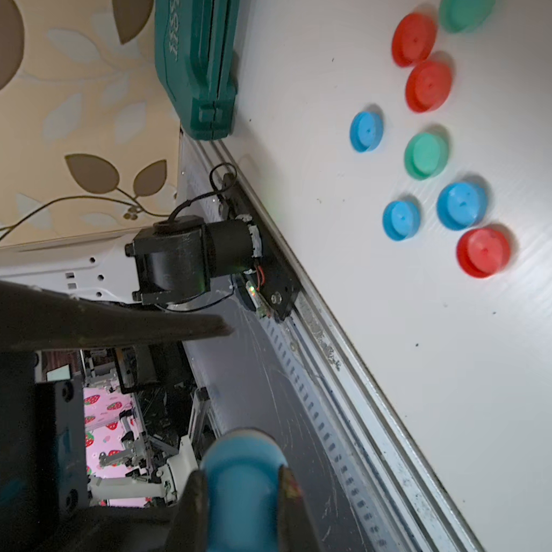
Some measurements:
**Question:** Estimate the blue cap at pixel (464, 200)'s real width, not how big it looks in the image. Give it in inches.
**Answer:** ~1.0 in

**Question:** Ignore everything else; how wide is the red cap at pixel (428, 86), in inches?
**Answer:** ~1.0 in

**Question:** Depth to the red cap at pixel (428, 86), please. Give it in inches.
**Answer:** ~8.1 in

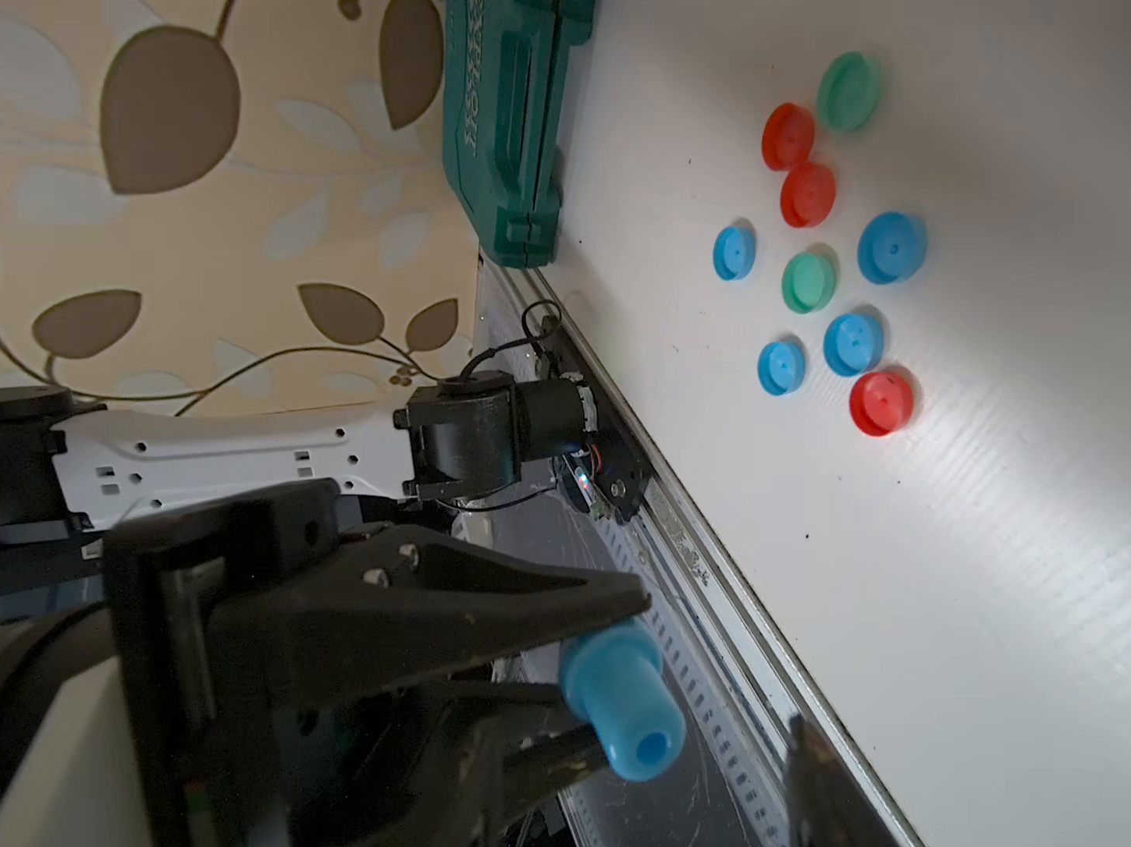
**Question:** Depth to the red cap at pixel (787, 128), please. Give it in inches.
**Answer:** ~9.4 in

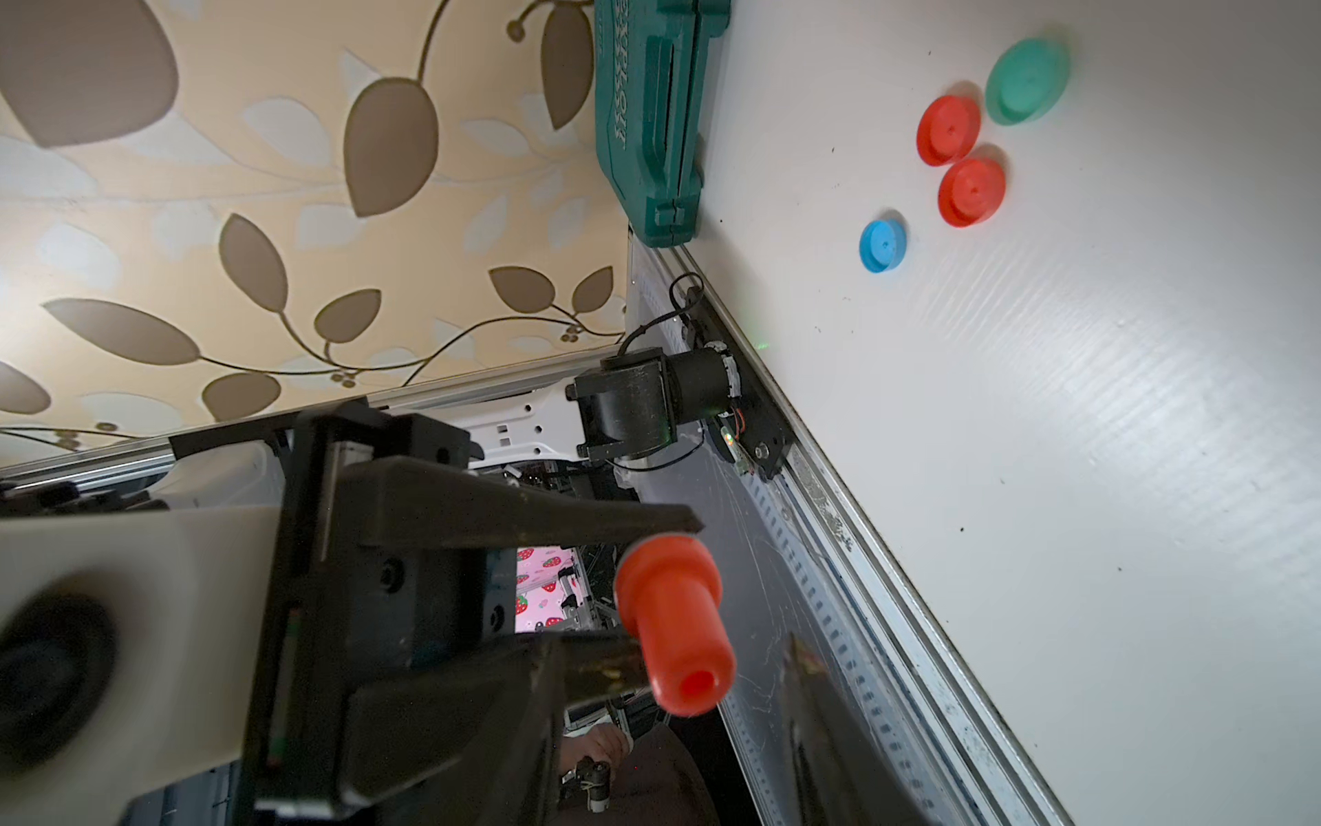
**Question:** Depth to the red cap at pixel (951, 122), please. Give it in inches.
**Answer:** ~7.7 in

